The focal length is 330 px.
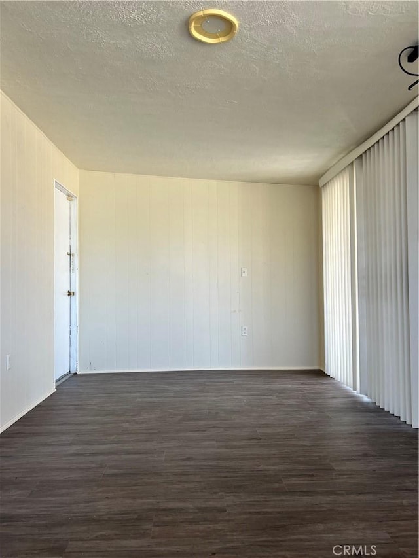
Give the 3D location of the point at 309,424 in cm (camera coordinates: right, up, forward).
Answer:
(80, -117, 263)

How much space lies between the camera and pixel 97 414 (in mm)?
2861

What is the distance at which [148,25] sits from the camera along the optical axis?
1744 mm

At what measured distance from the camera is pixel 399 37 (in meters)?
1.83

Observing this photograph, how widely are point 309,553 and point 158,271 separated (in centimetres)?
342

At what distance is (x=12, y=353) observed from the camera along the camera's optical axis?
2.61 meters

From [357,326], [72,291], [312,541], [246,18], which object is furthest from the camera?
[72,291]

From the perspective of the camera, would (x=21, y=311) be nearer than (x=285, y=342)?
Yes

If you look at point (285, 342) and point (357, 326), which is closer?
point (357, 326)

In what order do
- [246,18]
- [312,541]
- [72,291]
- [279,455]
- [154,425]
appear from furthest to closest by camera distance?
1. [72,291]
2. [154,425]
3. [279,455]
4. [246,18]
5. [312,541]

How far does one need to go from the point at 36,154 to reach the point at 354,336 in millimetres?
3642

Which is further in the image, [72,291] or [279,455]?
[72,291]

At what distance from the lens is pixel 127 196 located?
4.30 metres

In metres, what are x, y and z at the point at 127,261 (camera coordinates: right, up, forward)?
(-1.07, 0.22, 4.29)

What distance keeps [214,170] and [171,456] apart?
3.16 m

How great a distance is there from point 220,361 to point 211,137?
2.80m

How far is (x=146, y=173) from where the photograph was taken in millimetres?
4211

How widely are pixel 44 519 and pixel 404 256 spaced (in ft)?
9.64

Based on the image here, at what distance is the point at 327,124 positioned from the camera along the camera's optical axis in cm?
284

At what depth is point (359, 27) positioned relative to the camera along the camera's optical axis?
5.78 feet

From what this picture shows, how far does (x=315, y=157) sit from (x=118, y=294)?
2890mm

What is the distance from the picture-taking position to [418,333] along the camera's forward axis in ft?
8.10

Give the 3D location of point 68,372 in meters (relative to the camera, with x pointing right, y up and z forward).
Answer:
(-1.78, -1.18, 4.12)
